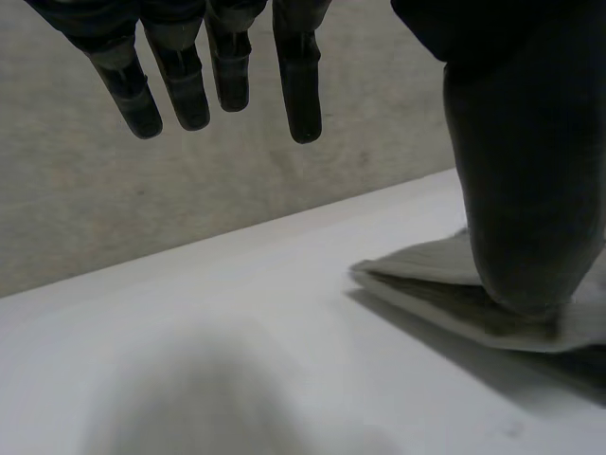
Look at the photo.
1. Camera-to-pixel column 205, row 245 range in cm?
Around 59.2 cm.
2. Estimate the distance between the camera and pixel column 66, row 331. Answer in cm.
Maybe 37.6 cm.
3. Camera-to-pixel column 259, row 343 range in cm?
Depth: 29.9 cm.
4. Find the distance between pixel column 189, row 427 and the camera. Answer in cm.
It's about 22.5 cm away.
5. I'd like the distance from the camera to pixel column 163, row 92. Answer in cm.
I'd say 56.8 cm.
